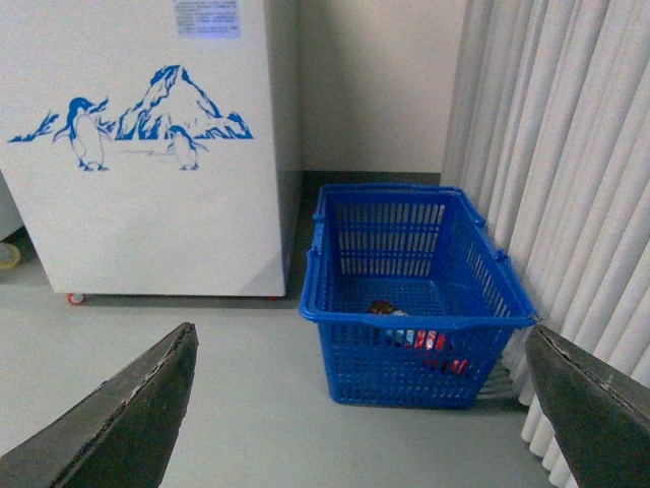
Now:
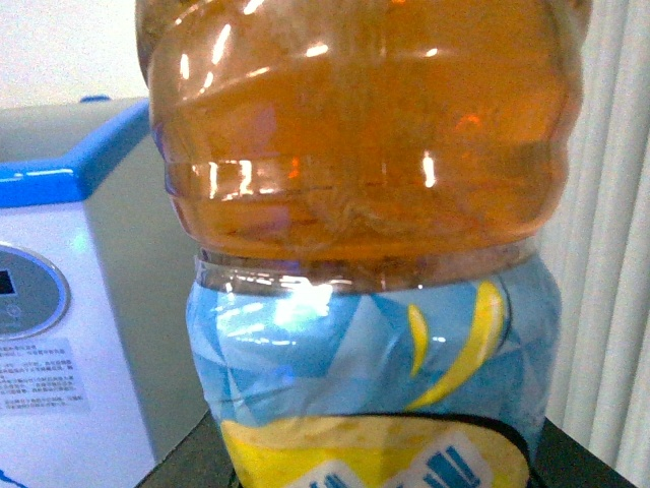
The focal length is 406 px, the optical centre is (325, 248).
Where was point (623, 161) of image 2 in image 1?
out of view
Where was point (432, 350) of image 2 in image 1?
moved
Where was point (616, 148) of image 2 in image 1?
out of view
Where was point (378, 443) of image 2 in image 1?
out of view
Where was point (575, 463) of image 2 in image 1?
on the gripper
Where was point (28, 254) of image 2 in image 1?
out of view
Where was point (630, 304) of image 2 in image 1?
out of view
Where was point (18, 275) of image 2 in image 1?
out of view
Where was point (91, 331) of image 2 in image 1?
out of view
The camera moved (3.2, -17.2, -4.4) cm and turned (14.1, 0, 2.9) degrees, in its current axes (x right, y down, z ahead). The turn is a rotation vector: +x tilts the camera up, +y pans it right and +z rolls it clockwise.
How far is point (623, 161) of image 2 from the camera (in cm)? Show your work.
In image 1: out of view, so can't triangulate
Depth ≈ 36.6 cm
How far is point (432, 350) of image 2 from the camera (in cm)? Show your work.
In image 1: it moved, so can't triangulate
Depth ≈ 7.9 cm
